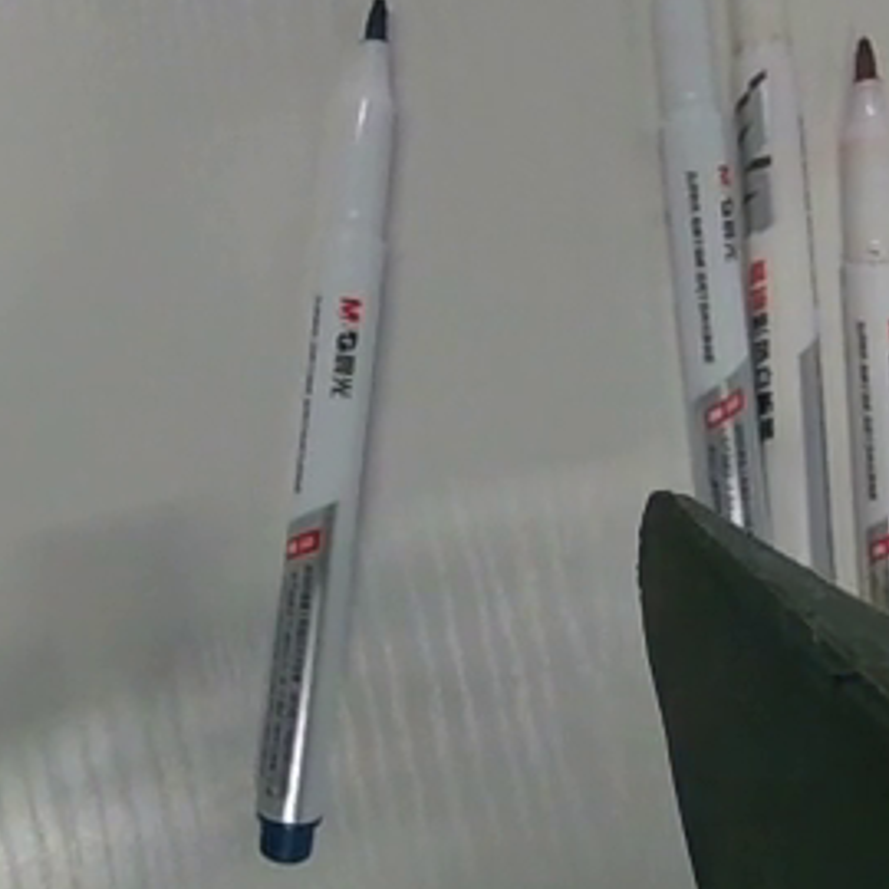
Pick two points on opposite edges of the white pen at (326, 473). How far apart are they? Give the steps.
True size ≈ 13.5 cm
Opposite edges: (285, 862), (378, 1)
Size in pixels = sqrt((378 - 285)^2 + (862 - 1)^2) = 866 px
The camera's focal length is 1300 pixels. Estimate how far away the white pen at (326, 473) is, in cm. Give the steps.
Depth = focal length * true size / size in pixels = 1300 * 13.5 / 866 = 20.3 cm
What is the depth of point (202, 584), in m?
0.203
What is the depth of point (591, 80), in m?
0.203
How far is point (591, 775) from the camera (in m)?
0.218
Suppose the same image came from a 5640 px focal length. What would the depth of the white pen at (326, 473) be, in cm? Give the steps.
Depth = focal length * true size / size in pixels = 5640 * 13.5 / 866 = 87.9 cm
